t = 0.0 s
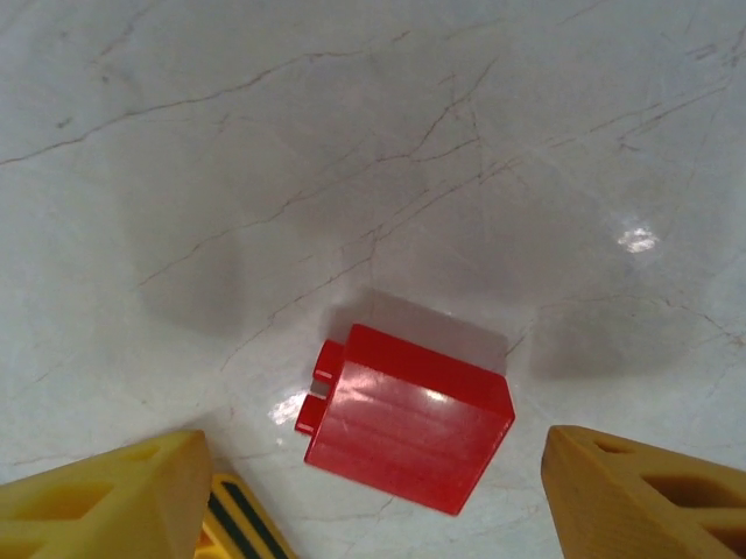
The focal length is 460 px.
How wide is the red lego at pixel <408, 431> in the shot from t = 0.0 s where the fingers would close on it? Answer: Roughly 1.5 inches.
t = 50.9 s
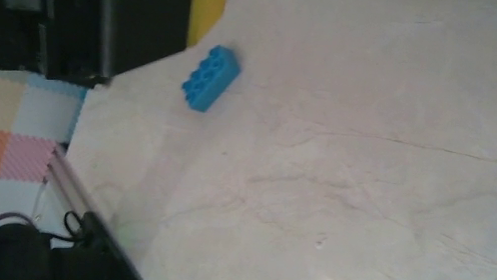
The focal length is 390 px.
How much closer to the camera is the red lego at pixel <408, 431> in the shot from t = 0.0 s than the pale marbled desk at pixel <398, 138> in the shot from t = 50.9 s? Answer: 6.3 inches.
